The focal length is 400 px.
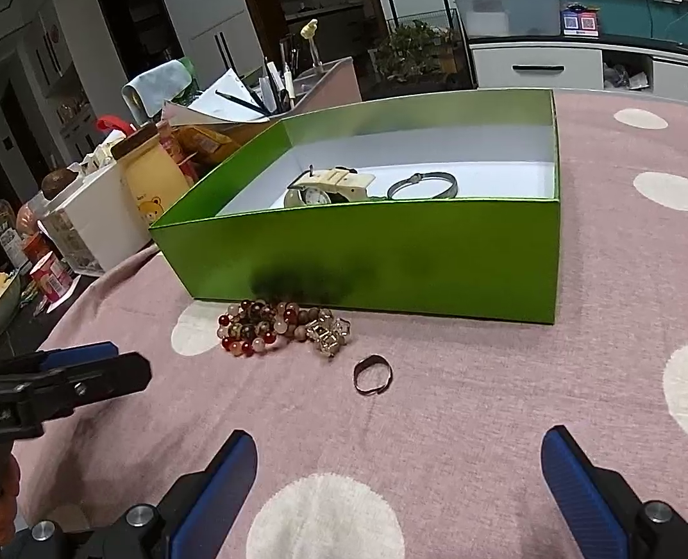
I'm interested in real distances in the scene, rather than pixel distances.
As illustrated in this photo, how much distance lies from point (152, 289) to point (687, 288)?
44.0cm

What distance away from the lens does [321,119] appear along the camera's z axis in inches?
15.17

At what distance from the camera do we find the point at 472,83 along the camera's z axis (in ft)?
5.76

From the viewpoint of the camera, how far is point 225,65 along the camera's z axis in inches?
101.06

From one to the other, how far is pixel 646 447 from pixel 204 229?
0.27 m

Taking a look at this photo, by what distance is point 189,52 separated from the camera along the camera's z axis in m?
2.60

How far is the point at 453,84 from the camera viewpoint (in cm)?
176.0

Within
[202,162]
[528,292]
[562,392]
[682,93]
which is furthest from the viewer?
[682,93]

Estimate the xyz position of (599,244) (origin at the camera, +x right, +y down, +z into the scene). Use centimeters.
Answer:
(16.3, -2.7, 21.6)

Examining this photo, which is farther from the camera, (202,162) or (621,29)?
(621,29)

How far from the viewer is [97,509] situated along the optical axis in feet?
0.59

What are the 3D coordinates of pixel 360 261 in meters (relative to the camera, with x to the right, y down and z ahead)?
(0.008, -0.010, 0.210)

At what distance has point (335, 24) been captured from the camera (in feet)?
10.15

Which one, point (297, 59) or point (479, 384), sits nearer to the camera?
point (479, 384)

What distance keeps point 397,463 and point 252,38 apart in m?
2.88

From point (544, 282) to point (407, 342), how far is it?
0.259 feet

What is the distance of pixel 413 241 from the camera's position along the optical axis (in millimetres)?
186

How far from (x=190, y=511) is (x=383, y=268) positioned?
0.16 metres

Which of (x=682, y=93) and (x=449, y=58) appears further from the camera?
(x=449, y=58)

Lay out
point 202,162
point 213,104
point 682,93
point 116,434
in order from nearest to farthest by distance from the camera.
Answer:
1. point 116,434
2. point 213,104
3. point 202,162
4. point 682,93

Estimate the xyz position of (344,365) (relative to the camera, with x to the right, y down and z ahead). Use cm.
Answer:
(0.0, 4.6, 21.0)

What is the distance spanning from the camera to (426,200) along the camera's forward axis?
16.9 cm

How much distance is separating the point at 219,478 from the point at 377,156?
0.35 m
